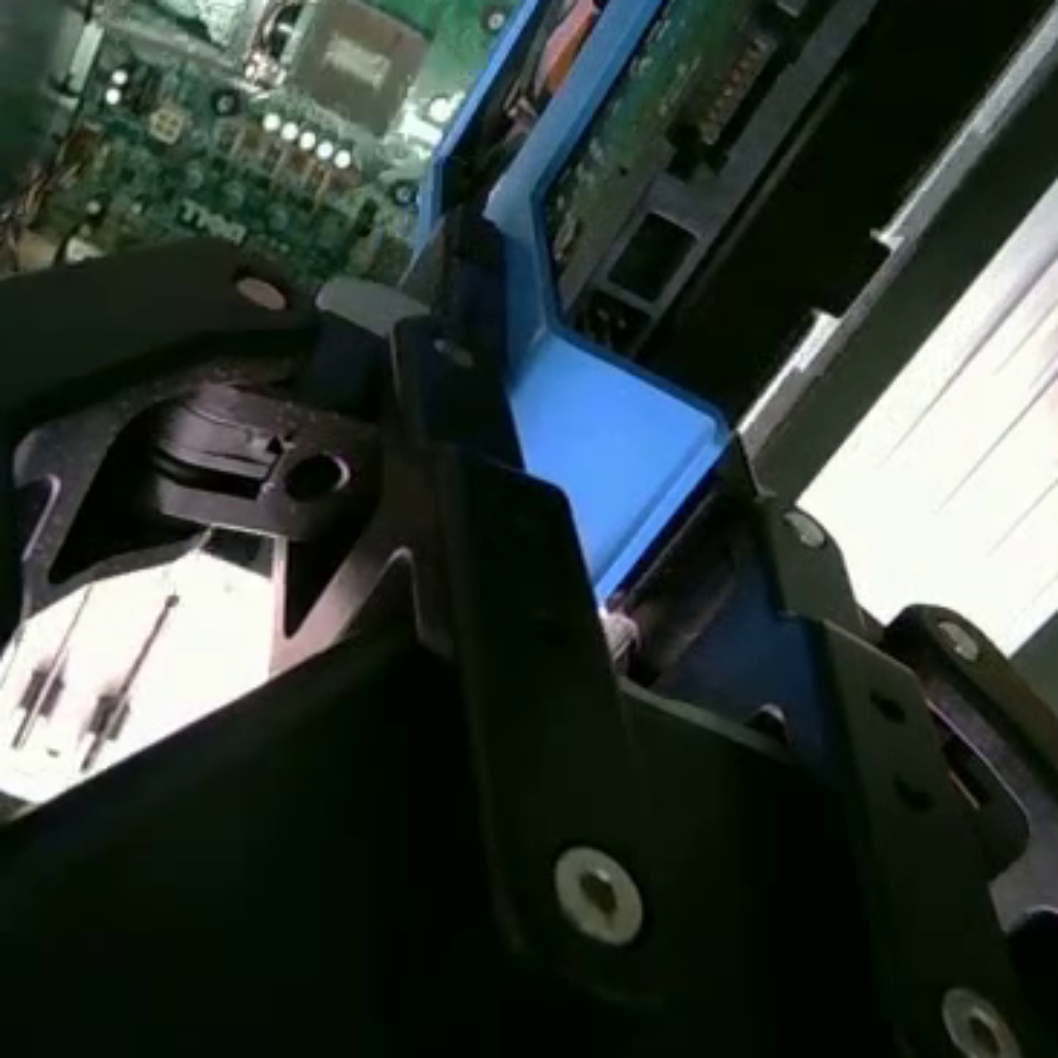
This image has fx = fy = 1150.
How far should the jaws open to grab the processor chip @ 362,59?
4.0 centimetres.
